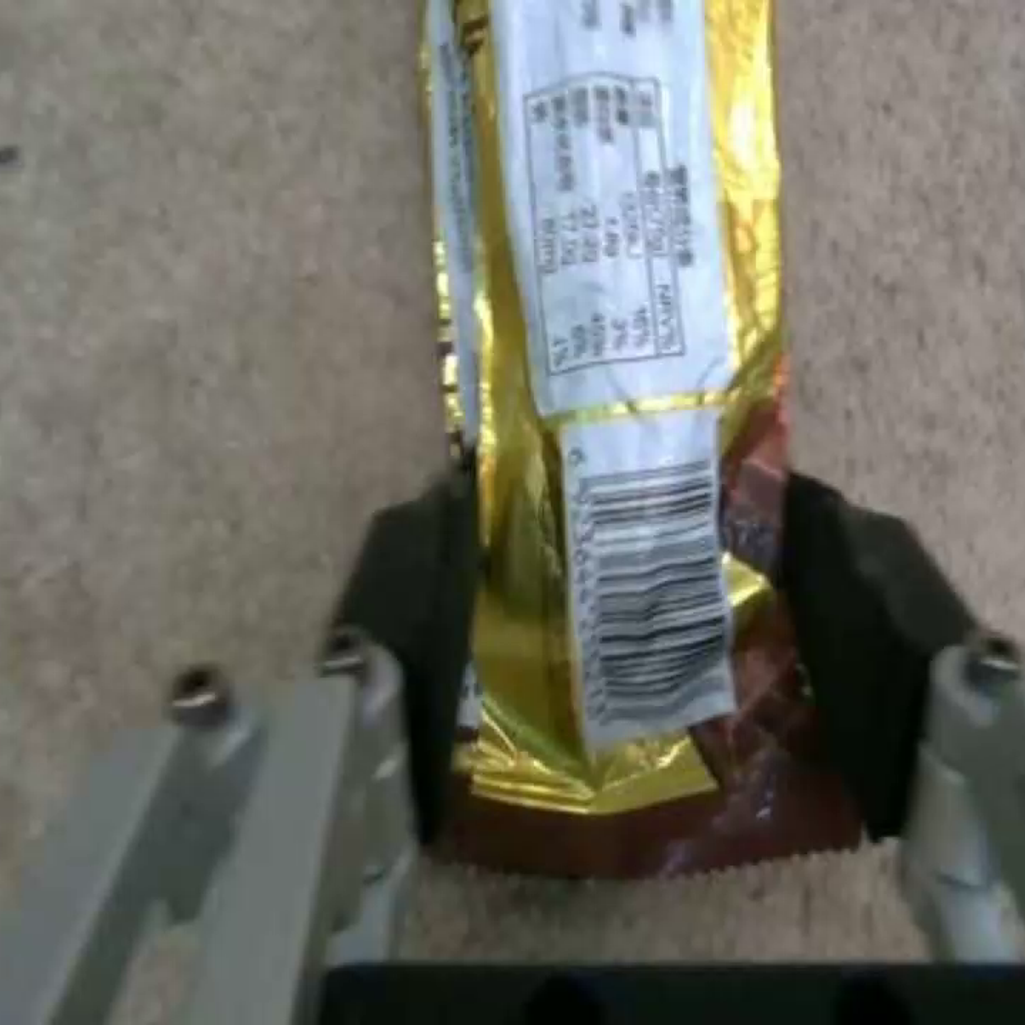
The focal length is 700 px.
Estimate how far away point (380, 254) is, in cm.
13.1
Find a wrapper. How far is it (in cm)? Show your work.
Position in the image: (637, 709)
Edges: (451, 440), (783, 430)
Size in the image = √((783 - 451)² + (440 - 430)²) = 332 px
True size ≈ 6.0 cm
Distance = focal length · true size / size in the image = 700 · 6.0 / 332 = 12.7 cm
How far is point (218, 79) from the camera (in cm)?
12.9
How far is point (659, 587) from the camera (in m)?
0.12
